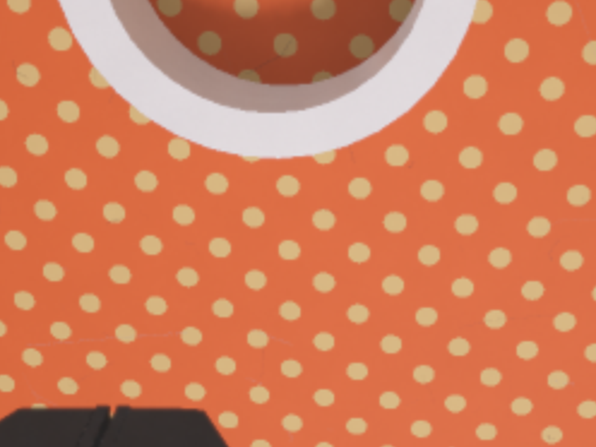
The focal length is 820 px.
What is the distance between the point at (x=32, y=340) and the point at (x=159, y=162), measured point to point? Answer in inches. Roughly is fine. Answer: Roughly 3 in in a straight line.
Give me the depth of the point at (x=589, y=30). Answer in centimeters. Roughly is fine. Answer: The depth is 20 cm.
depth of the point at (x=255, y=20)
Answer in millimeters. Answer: It's about 212 mm away.
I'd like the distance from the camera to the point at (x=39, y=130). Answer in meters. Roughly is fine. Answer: It's roughly 0.23 m from the lens.
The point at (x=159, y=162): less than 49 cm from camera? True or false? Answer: true
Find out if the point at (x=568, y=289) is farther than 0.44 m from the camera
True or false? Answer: false
